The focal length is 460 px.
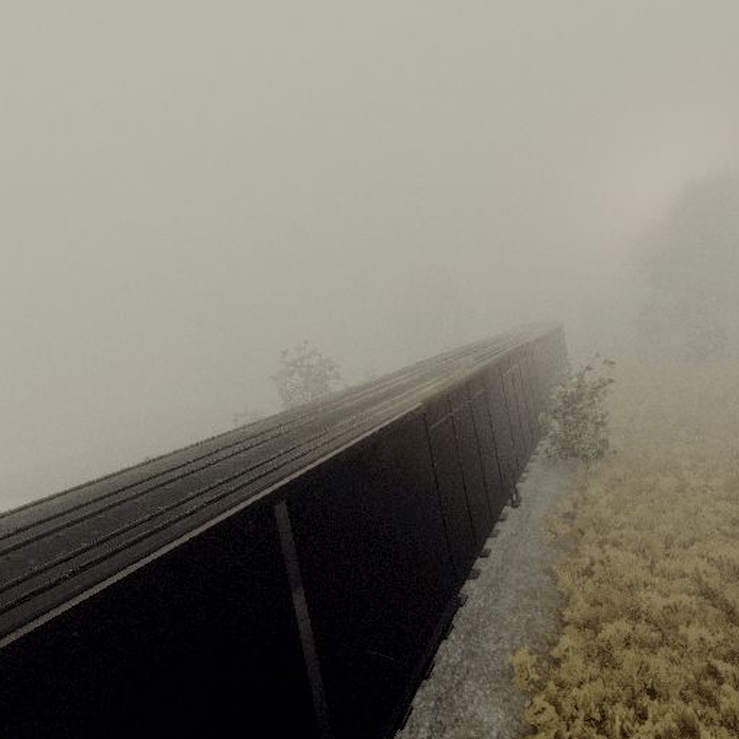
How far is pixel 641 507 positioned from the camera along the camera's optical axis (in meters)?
13.6

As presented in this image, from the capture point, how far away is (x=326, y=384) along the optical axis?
2651 cm

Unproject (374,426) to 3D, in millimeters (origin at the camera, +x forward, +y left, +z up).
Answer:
(6662, -94, -815)

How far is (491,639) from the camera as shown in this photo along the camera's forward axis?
9071mm

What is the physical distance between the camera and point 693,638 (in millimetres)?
7841

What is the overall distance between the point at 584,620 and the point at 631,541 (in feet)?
13.5

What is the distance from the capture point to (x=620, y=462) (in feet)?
55.8

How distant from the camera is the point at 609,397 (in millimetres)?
27014

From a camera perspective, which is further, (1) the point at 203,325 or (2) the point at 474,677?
(1) the point at 203,325

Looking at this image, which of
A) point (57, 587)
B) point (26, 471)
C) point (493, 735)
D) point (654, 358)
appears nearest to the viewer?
point (57, 587)

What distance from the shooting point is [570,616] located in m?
9.53

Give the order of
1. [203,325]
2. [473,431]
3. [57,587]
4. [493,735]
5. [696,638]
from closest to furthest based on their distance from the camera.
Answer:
[57,587]
[493,735]
[696,638]
[473,431]
[203,325]

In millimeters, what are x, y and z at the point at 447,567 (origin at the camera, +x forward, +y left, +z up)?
(8287, -1403, -3509)

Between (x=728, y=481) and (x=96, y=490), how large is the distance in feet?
53.3

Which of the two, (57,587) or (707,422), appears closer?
(57,587)

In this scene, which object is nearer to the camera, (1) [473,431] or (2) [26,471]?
(1) [473,431]

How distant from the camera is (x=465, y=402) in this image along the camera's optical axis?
1035 centimetres

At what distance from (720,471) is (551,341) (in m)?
10.2

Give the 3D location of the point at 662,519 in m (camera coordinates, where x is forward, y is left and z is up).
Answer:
(12.19, -7.92, -4.03)

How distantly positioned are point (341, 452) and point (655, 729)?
6176mm
